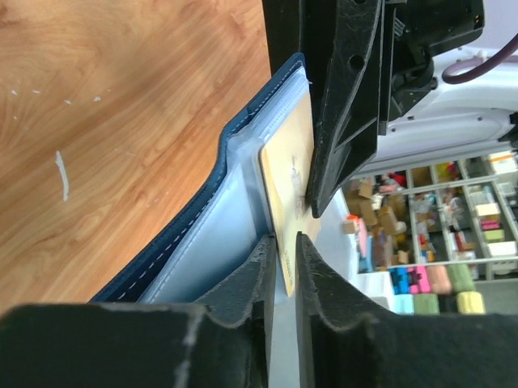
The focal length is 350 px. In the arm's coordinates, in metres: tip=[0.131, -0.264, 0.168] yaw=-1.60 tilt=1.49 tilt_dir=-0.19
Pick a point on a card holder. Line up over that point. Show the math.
Card holder: pixel (176, 268)
Going straight down, the gripper lands at: (46, 279)
Error right in the picture ≈ -0.056 m (as if seen from straight overhead; perspective puts the point's pixel right of the landing spot)
Error up in the picture ≈ -0.029 m (as if seen from straight overhead; perspective puts the point's pixel above the landing spot)
Picture right, in the arm's axes = (cos(yaw), sin(yaw)) = (cos(-1.60), sin(-1.60)) = (-0.029, -1.000)
Picture up, in the arm's axes = (-sin(yaw), cos(yaw)) = (1.000, -0.029)
Move = error right * picture right + error up * picture up = -0.056 * (-0.029, -1.000) + (-0.029) * (1.000, -0.029) = (-0.027, 0.057) m
New position = tip + move = (0.131, -0.264) + (-0.027, 0.057) = (0.104, -0.207) m
Distance to move = sqrt((-0.027)^2 + 0.057^2) = 0.063 m
Lined up already (within 0.02 m)? 0.063 >= 0.02, so no
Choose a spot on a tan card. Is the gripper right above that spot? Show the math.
Tan card: pixel (286, 151)
Going straight down, the gripper lands at: (46, 279)
Error right in the picture ≈ -0.018 m (as if seen from straight overhead; perspective puts the point's pixel right of the landing spot)
Error up in the picture ≈ 0.031 m
Picture right, in the arm's axes = (cos(yaw), sin(yaw)) = (cos(-1.60), sin(-1.60)) = (-0.029, -1.000)
Picture up, in the arm's axes = (-sin(yaw), cos(yaw)) = (1.000, -0.029)
Move = error right * picture right + error up * picture up = -0.018 * (-0.029, -1.000) + 0.031 * (1.000, -0.029) = (0.032, 0.017) m
New position = tip + move = (0.131, -0.264) + (0.032, 0.017) = (0.163, -0.247) m
Distance to move = sqrt(0.032^2 + 0.017^2) = 0.036 m
Lined up (within 0.02 m)? 0.036 >= 0.02, so no
